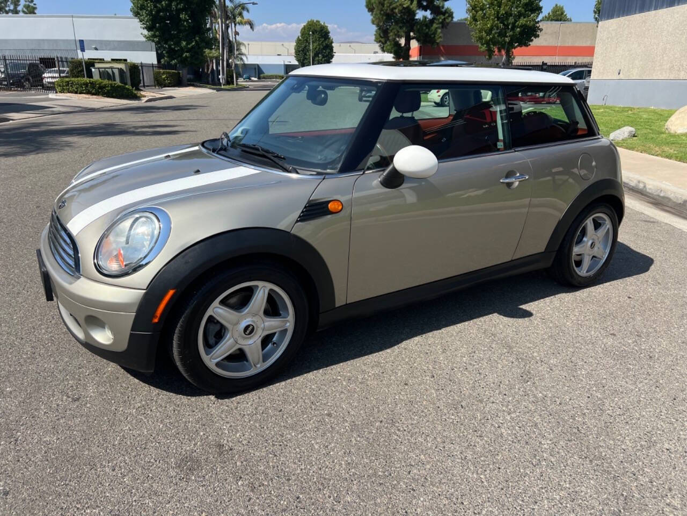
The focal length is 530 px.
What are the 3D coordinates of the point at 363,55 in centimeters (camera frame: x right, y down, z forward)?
(298, -2990, 7894)

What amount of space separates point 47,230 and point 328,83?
1897 mm

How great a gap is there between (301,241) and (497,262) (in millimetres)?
1574

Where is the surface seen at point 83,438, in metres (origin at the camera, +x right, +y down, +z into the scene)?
(-1.17, 0.81, 2.39)

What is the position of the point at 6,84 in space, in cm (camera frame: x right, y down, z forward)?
(-1803, -927, 2856)

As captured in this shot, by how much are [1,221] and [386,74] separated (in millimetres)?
4529

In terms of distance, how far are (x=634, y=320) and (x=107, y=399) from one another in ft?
11.0

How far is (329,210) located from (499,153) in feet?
4.35

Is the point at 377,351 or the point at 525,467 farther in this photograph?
the point at 377,351

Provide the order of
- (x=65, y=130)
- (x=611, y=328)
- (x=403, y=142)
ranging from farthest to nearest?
(x=65, y=130) → (x=611, y=328) → (x=403, y=142)

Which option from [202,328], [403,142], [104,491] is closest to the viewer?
[104,491]

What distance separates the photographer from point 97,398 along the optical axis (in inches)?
105

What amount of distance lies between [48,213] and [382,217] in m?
4.46

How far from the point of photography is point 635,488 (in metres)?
2.19

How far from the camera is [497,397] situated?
2785mm

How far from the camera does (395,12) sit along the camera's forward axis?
168 ft

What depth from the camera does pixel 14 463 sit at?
2.23 meters

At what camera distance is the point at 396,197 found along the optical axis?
9.52ft

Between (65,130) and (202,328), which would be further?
(65,130)

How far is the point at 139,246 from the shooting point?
2.40 meters

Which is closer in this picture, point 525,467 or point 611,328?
point 525,467

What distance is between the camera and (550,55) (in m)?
53.2

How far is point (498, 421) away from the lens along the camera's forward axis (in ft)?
8.51
